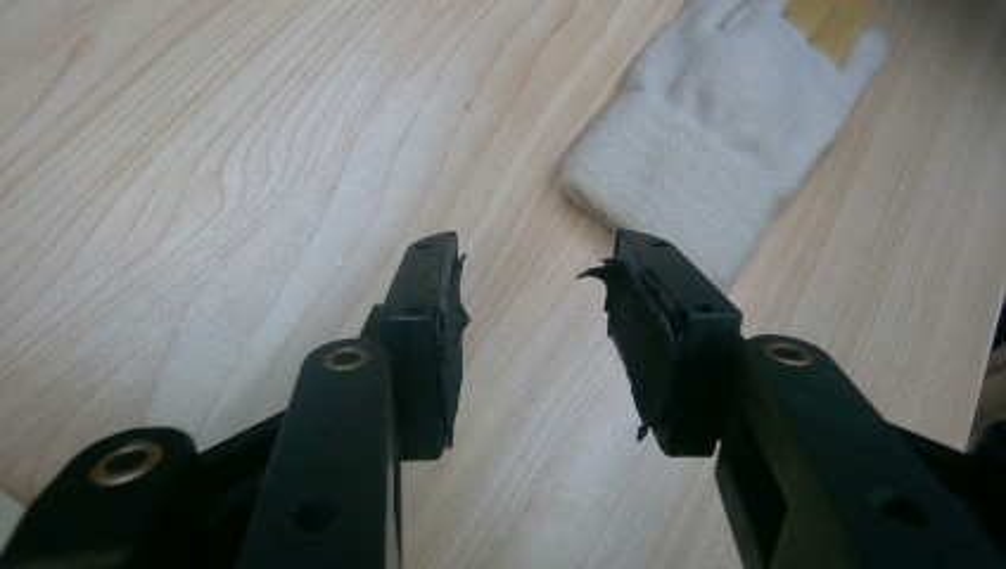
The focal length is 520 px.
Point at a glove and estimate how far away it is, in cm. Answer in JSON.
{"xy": [686, 167], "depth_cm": 19.2}
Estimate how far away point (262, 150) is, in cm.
18.1
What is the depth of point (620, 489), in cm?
16.7
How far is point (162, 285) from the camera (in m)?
0.160
